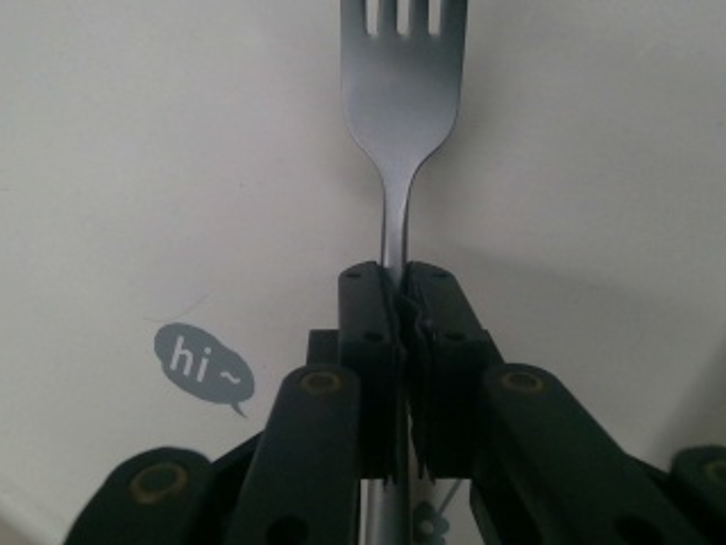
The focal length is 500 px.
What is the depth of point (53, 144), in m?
0.14
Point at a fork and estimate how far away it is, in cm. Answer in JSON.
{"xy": [400, 66], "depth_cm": 9.3}
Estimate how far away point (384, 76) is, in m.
0.09
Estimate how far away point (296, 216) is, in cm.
12.8
